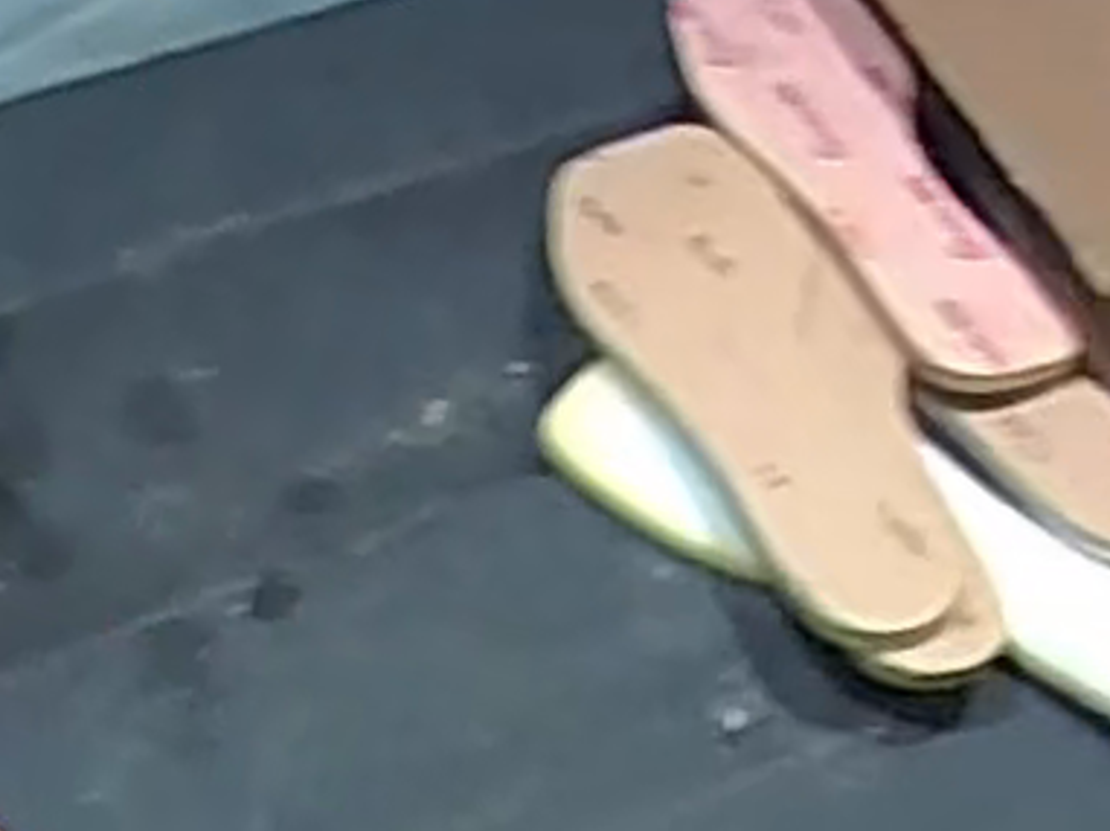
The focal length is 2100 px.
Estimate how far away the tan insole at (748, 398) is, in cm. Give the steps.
Edges: (581, 153), (944, 620)
True span ≈ 20.1 cm
Span in the image = √((944 - 581)² + (620 - 153)²) = 591 px
Distance = focal length × true span / span in the image = 2100 × 20.1 / 591 = 71.4 cm
